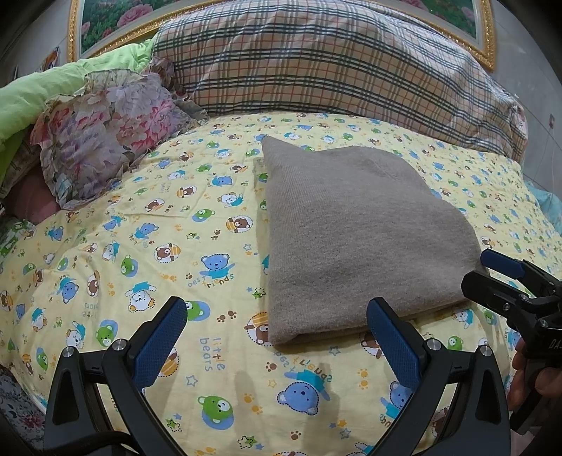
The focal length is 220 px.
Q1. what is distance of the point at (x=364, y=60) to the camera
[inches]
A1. around 15.3in

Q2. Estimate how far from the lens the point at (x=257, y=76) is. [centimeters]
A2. around 44.8cm

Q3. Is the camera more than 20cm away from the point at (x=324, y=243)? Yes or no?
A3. no

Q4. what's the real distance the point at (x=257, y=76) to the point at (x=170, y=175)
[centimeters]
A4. around 34.9cm

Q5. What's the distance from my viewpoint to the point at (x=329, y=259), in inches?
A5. around 6.2in

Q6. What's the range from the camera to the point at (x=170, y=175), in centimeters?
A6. around 34.4cm

